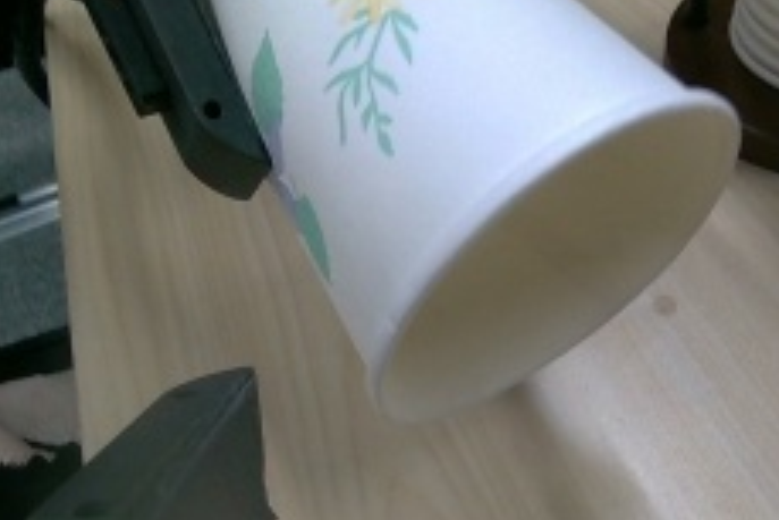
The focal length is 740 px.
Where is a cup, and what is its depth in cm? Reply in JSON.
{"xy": [505, 164], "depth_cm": 8.7}
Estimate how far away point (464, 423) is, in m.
0.177
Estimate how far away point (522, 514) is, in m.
0.162
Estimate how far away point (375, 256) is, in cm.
9.7
